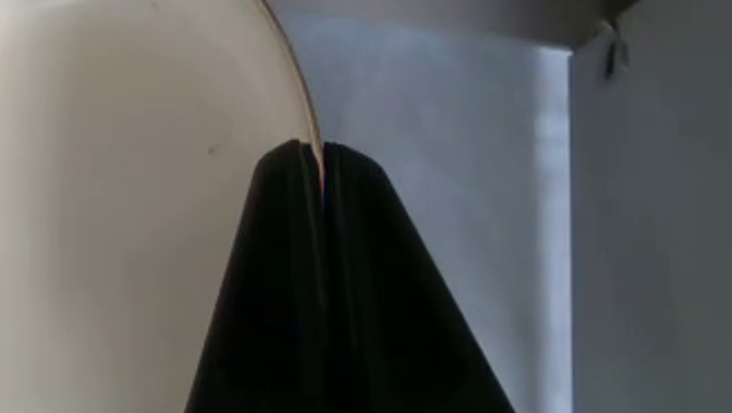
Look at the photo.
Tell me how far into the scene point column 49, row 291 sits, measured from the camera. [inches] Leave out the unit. 6.6
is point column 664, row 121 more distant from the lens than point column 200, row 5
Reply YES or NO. YES
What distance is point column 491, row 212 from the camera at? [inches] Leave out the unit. 29.2
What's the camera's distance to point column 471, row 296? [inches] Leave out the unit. 29.2
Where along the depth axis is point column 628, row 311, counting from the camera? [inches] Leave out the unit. 19.2
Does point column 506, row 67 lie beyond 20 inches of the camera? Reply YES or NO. YES
